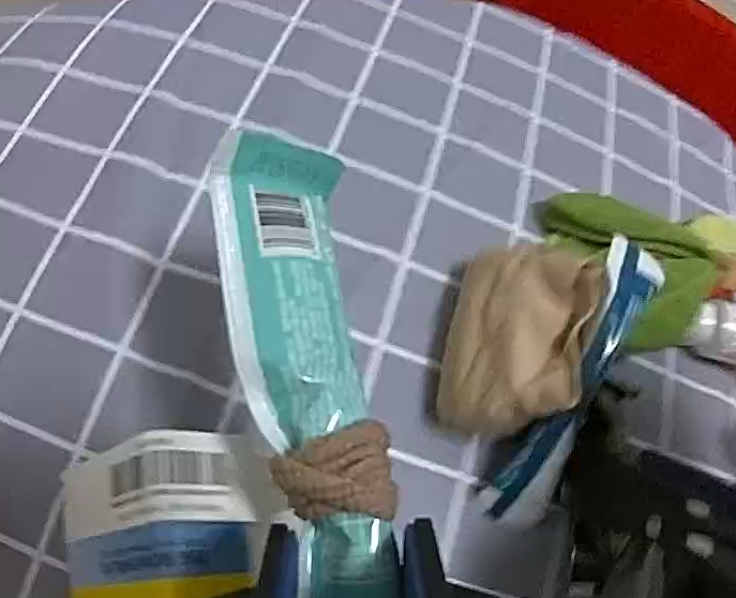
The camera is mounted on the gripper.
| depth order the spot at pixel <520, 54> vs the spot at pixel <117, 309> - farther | The spot at pixel <520, 54>. |
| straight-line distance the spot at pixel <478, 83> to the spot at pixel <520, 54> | 1.5 inches. |
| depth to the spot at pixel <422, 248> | 9.4 inches. |
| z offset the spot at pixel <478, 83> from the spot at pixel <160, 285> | 3.2 inches. |
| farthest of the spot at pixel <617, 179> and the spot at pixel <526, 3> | The spot at pixel <526, 3>. |
